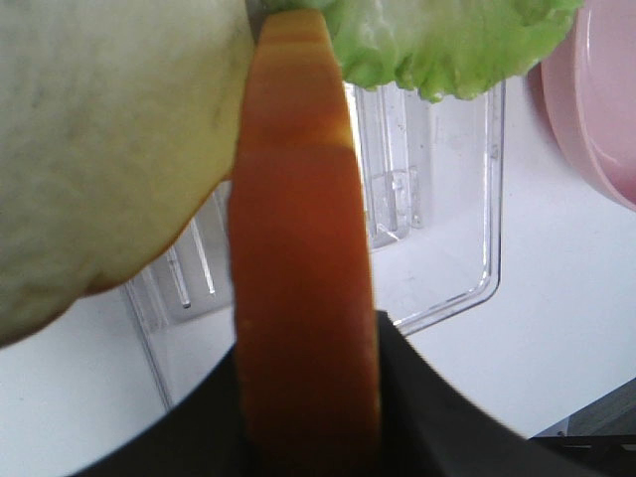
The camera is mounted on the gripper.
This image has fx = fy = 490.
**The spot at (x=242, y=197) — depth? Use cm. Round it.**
About 6 centimetres from the camera.

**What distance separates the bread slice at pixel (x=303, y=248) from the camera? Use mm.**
That's 64 millimetres.

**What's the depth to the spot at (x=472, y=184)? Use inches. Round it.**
Depth: 10 inches.

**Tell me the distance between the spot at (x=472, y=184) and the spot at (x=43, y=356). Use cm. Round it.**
My estimate is 20 centimetres.

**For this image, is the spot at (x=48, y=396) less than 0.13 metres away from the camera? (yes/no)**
No

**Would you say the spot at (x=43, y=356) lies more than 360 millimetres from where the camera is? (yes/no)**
No

